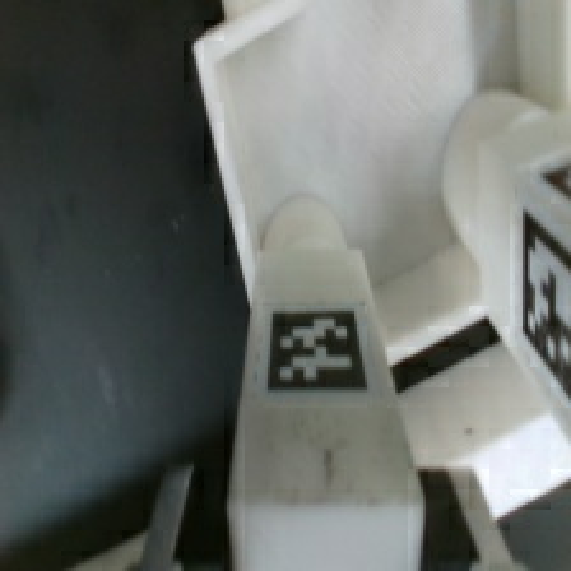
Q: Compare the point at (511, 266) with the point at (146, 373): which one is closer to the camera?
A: The point at (511, 266).
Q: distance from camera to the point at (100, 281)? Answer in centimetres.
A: It's 14.9 cm away.
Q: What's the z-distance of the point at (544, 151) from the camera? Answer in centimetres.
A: 10.3 cm or so.
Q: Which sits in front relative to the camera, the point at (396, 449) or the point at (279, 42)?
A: Pretty sure it's the point at (396, 449).
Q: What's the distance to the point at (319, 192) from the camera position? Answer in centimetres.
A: It's roughly 14.5 cm from the lens.
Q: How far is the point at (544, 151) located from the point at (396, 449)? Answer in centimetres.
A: Best guess: 6.8 cm.
